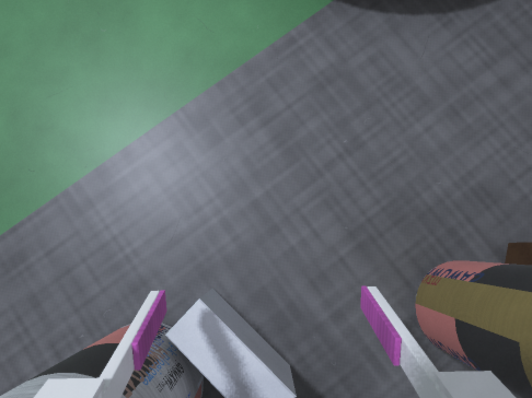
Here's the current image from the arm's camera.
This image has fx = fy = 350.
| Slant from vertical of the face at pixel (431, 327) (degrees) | 0 |
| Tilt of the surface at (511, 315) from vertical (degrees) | 0 |
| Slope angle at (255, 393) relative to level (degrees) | 0 |
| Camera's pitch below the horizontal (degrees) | 82 |
